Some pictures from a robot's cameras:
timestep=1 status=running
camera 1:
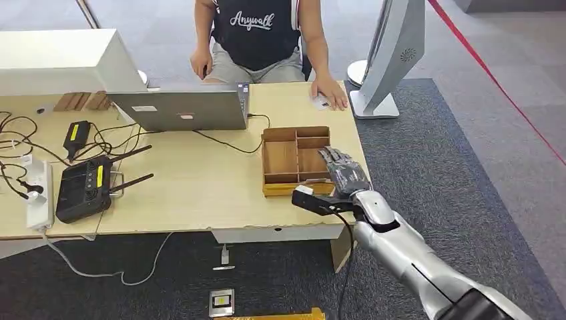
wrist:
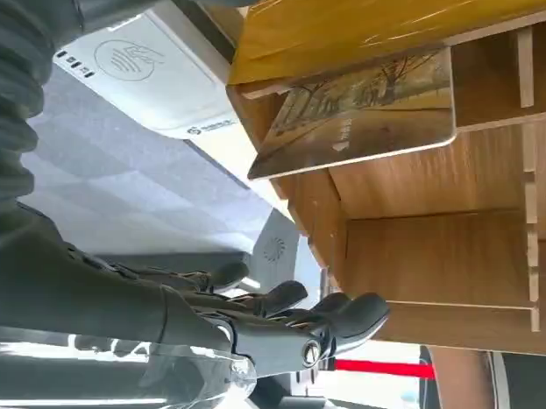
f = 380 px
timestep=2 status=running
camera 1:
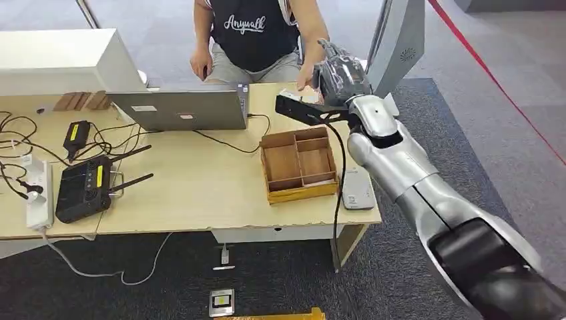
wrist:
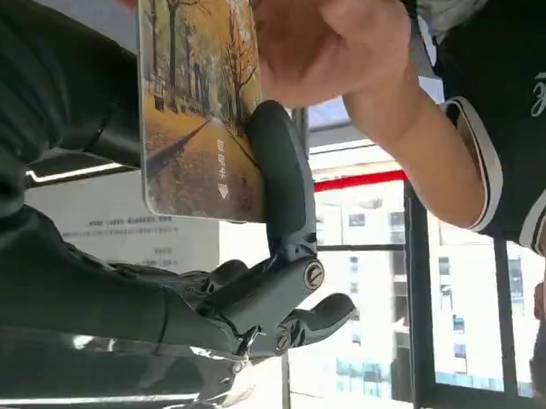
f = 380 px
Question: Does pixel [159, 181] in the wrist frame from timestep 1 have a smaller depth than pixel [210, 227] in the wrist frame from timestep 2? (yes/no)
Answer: yes

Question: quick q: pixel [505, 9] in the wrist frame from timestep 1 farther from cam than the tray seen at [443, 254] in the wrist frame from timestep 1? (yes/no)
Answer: no

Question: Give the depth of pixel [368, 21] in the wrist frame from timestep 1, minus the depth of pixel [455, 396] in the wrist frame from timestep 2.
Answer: -2.948 metres

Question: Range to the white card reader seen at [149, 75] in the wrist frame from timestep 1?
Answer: approximately 0.210 metres

